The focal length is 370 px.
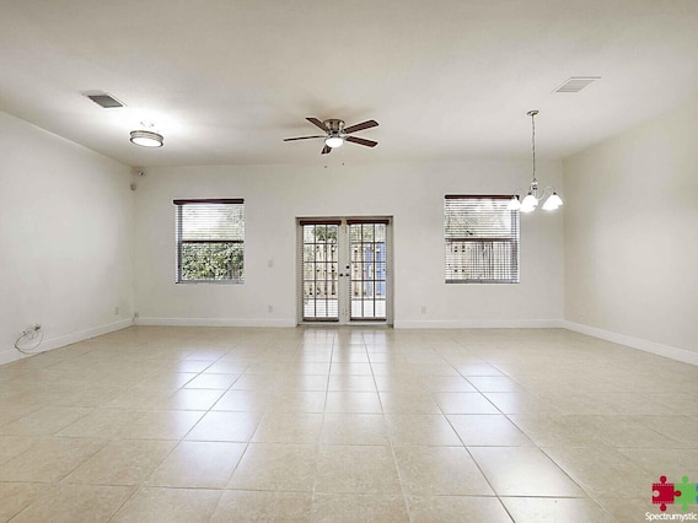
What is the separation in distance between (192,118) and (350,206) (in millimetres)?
3010

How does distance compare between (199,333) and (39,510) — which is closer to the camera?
(39,510)

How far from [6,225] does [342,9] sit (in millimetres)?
4466

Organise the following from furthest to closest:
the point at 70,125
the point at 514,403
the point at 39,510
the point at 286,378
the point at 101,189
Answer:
the point at 101,189
the point at 70,125
the point at 286,378
the point at 514,403
the point at 39,510

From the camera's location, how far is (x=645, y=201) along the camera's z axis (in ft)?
15.9

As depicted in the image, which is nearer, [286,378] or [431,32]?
[431,32]

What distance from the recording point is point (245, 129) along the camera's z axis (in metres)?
4.79

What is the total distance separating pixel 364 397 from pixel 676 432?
2115 millimetres

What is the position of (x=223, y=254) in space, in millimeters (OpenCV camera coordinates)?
(-2313, -125, 6641)

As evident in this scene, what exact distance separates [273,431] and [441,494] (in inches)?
45.2

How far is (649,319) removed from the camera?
4.81 meters

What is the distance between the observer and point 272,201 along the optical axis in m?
6.58

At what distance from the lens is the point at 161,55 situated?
3.04 metres

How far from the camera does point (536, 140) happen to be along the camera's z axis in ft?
17.8

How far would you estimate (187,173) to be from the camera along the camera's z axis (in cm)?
660

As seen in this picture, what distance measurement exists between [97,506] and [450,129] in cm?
501

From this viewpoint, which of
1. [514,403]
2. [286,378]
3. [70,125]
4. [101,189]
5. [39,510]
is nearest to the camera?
[39,510]

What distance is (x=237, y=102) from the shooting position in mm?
3961

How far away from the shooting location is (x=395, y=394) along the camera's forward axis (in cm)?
318

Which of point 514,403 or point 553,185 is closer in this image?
point 514,403

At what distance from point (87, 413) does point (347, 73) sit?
140 inches

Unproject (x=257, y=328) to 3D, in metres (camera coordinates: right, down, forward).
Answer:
(-1.62, 1.18, 6.40)

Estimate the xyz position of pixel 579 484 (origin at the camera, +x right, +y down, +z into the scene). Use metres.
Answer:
(1.16, 1.12, 1.90)
